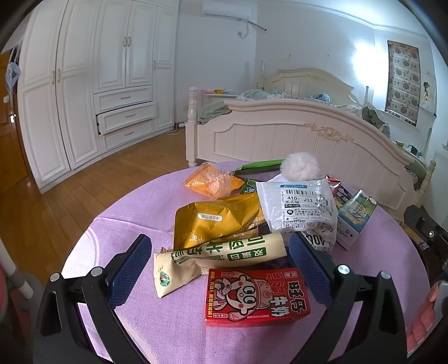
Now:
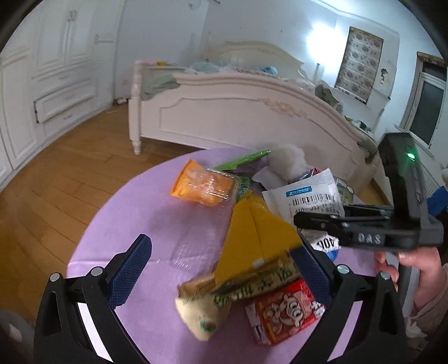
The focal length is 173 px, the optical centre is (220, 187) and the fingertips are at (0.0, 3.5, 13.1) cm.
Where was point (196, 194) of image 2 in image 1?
[204, 187]
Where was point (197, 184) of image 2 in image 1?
[206, 180]
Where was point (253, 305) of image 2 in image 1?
[208, 273]
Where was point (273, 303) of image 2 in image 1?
[226, 279]
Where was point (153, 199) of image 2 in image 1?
[171, 190]
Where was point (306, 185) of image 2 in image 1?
[302, 183]
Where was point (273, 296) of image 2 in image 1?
[229, 272]
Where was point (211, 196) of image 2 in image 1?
[216, 190]
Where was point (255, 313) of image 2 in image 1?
[207, 280]
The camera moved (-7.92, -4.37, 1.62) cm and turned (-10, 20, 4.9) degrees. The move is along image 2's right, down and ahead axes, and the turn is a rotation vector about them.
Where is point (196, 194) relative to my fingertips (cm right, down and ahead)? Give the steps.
Same point in image 1: (204, 187)
Lens distortion: small
With the camera's turn undone = (204, 187) rotated by (10, -20, -4.9) degrees = (136, 159)
Shift in x = 136 - 196 = -60 px
Pixels from centre = 136 - 220 = -84 px
Depth = (focal length × move right - pixels from centre × move ahead) / shift = (173 × (-7.92) - (-84) × 1.62) / (-60) = (-1370.16 - (-136.08)) / (-60) = -1234.08 / (-60) = 20.6 cm
Right of the camera = (x - centre x) × depth / focal length = (196 - 220) × 20.6 / 173 = -2.9 cm
Down from the camera = (y - centre y) × depth / focal length = (194 - 187) × 20.6 / 173 = 0.8 cm
Offset = (right, down, depth) - fingertips = (-2.9, 0.8, 20.6) - (0.0, 3.5, 13.1) = (-2.9, -2.7, 7.5) cm
Would closing now pinch that exact spot? no
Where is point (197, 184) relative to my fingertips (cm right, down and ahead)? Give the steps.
Same point in image 1: (206, 180)
Lens distortion: small
With the camera's turn undone = (206, 180) rotated by (10, -20, -4.9) degrees = (137, 151)
Shift in x = 137 - 197 = -60 px
Pixels from centre = 137 - 220 = -83 px
Depth = (focal length × move right - pixels from centre × move ahead) / shift = (173 × (-7.92) - (-83) × 1.62) / (-60) = (-1370.16 - (-134.46)) / (-60) = -1235.7 / (-60) = 20.6 cm
Right of the camera = (x - centre x) × depth / focal length = (197 - 220) × 20.6 / 173 = -2.7 cm
Down from the camera = (y - centre y) × depth / focal length = (184 - 187) × 20.6 / 173 = -0.4 cm
Offset = (right, down, depth) - fingertips = (-2.7, -0.4, 20.6) - (0.0, 3.5, 13.1) = (-2.7, -3.9, 7.5) cm
Would closing now pinch that exact spot? no
